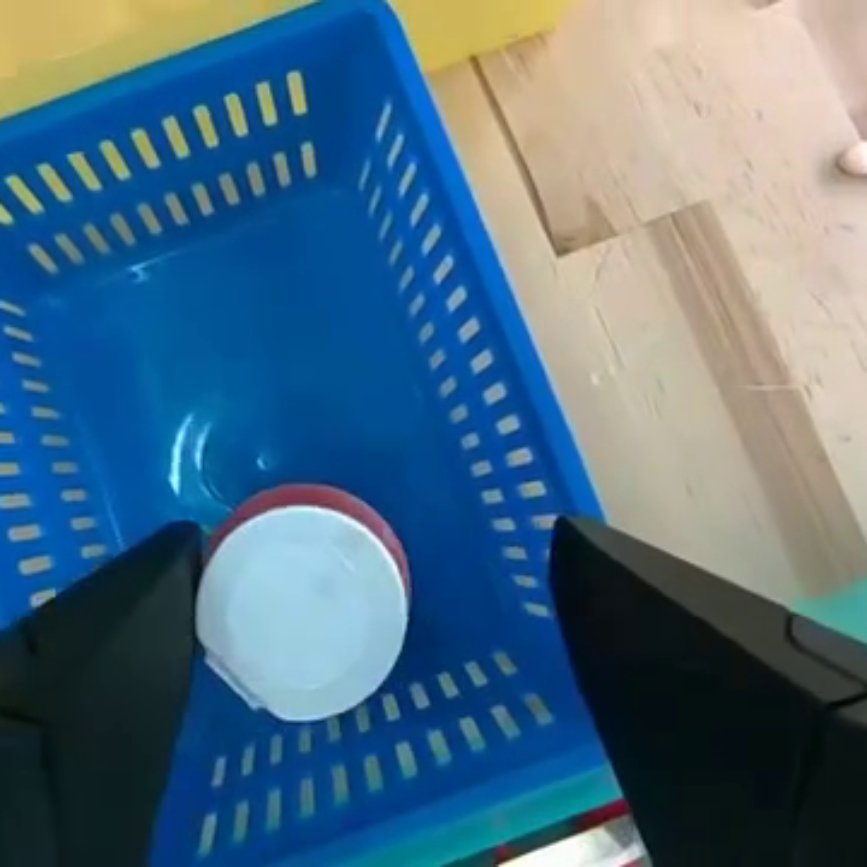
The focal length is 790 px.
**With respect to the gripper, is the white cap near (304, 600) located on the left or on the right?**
Left

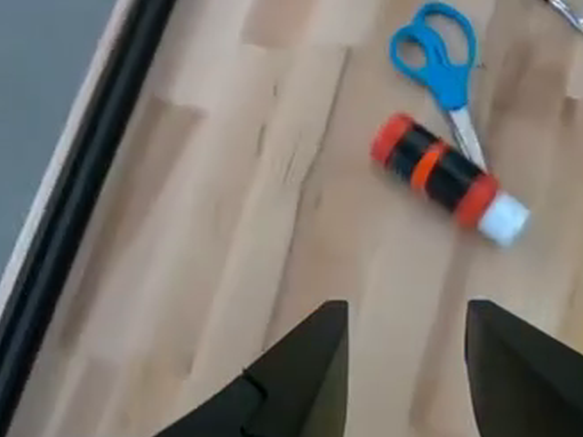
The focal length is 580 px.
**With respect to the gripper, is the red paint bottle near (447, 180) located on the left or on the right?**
Right

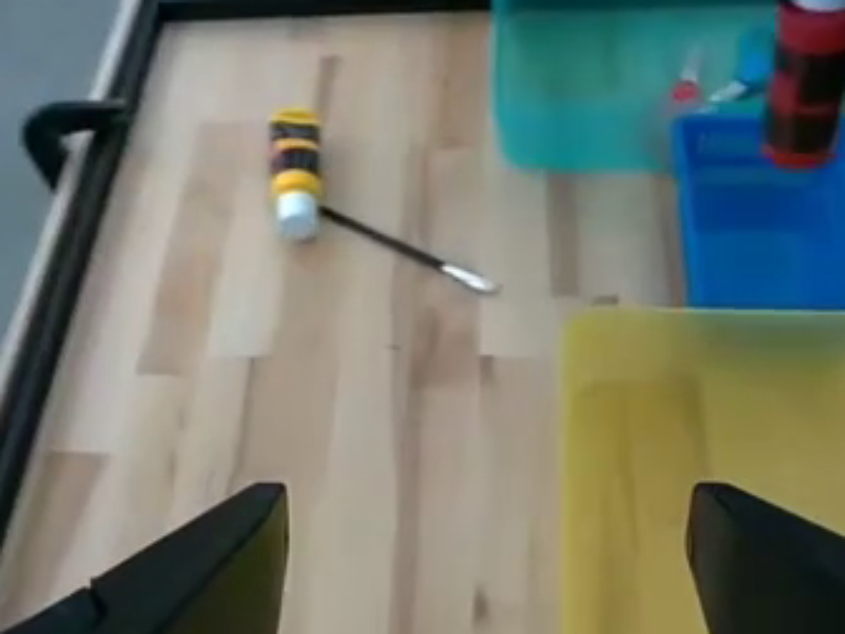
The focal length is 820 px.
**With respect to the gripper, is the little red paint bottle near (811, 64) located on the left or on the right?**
Right

